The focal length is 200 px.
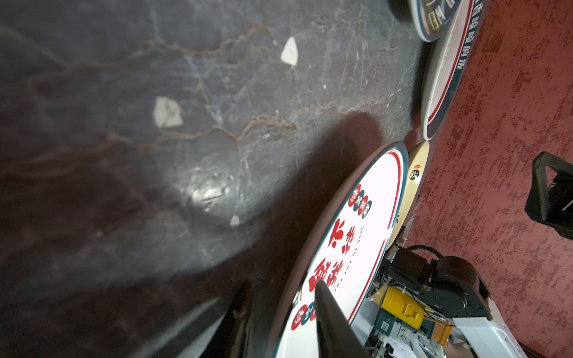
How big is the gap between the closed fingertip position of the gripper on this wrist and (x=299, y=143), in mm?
66

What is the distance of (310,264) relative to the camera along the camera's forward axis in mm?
87

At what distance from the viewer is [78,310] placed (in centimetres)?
5.0

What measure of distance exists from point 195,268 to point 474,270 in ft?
1.492

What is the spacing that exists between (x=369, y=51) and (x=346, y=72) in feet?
0.083

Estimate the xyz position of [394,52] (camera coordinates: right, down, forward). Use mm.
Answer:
(78, -84, 144)

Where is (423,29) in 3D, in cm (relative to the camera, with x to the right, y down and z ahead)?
(8.2, -8.2, 11.8)

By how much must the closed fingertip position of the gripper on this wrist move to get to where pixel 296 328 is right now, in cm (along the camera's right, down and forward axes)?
(1.0, 5.4, 5.6)

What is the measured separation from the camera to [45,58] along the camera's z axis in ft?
0.115

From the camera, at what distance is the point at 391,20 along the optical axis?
124 mm

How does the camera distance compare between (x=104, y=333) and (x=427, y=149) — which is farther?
(x=427, y=149)

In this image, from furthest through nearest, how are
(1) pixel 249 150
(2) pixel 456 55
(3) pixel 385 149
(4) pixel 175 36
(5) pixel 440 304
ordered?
(5) pixel 440 304
(2) pixel 456 55
(3) pixel 385 149
(1) pixel 249 150
(4) pixel 175 36

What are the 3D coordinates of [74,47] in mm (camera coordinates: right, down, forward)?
(-39, -22, 37)

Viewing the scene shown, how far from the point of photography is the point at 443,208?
0.603 m

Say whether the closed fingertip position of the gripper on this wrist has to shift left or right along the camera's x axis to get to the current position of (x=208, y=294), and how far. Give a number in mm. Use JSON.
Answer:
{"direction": "left", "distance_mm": 30}

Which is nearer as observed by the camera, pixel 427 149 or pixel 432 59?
pixel 432 59

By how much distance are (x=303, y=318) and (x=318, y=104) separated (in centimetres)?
14.7

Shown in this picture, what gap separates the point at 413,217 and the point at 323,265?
62.2 centimetres

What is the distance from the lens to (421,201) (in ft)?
2.091

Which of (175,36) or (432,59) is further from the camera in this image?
(432,59)

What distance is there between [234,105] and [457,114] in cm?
69.7

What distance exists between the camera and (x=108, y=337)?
0.189 ft

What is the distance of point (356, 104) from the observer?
126 millimetres

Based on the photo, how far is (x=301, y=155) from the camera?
0.099 m

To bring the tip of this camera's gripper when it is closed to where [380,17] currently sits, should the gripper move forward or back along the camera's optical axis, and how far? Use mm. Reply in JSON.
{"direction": "forward", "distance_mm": 20}

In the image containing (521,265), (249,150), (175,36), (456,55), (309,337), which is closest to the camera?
(175,36)

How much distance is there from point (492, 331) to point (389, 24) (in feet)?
1.396
